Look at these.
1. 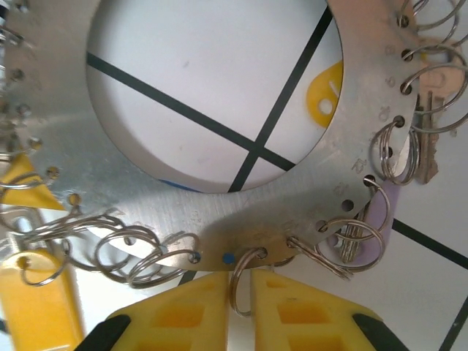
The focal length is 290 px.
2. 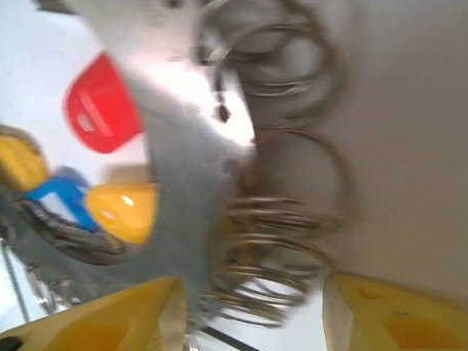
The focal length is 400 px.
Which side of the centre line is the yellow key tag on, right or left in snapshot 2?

left

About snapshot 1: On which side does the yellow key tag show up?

right

